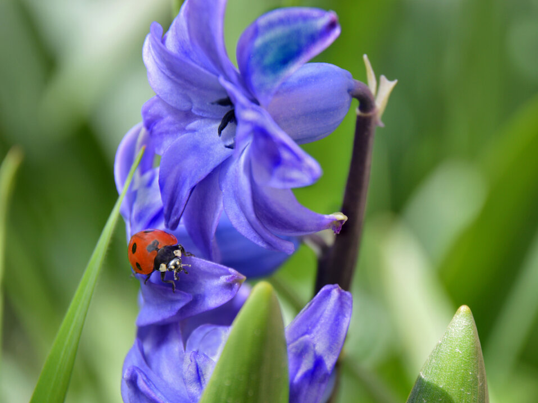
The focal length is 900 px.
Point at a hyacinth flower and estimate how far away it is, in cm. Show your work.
Pixel: (152, 215)
Opposite edges: (114, 164), (269, 274)
Apparent size = √((269 − 114)² + (274 − 164)²) = 190 px
Actual size ≈ 2.2 cm
Distance = focal length × actual size ÷ apparent size = 900 × 2.2 ÷ 190 = 10.4 cm
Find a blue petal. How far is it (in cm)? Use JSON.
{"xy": [314, 353], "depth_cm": 8.9}
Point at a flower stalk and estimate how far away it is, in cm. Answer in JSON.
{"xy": [352, 208], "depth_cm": 10.6}
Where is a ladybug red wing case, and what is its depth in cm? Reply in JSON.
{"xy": [148, 248], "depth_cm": 9.7}
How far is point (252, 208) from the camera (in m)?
0.09
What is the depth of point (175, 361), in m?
0.10
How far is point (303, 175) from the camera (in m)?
0.08
